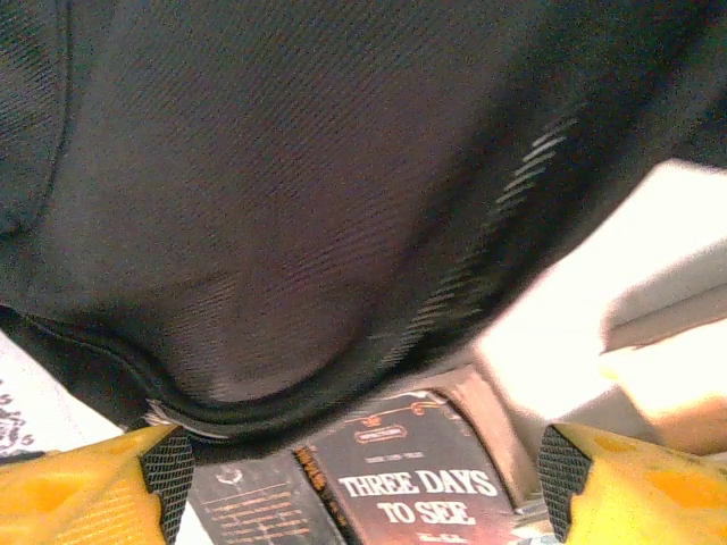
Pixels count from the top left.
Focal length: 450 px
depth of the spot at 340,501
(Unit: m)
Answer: Approximately 0.280 m.
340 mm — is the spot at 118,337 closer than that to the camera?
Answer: yes
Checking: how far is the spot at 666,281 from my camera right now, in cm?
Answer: 15.0 cm from the camera.
